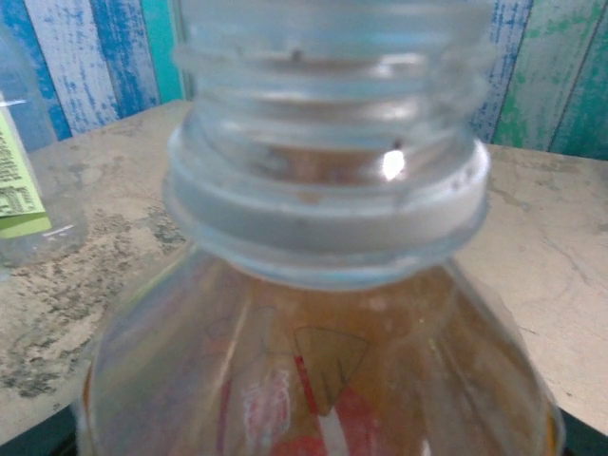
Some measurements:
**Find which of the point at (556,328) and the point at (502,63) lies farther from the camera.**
The point at (502,63), I'd say.

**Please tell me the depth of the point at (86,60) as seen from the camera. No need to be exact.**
The depth is 537 millimetres.

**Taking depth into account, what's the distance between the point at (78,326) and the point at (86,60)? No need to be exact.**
About 466 millimetres.

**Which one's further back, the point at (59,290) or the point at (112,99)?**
The more distant is the point at (112,99).

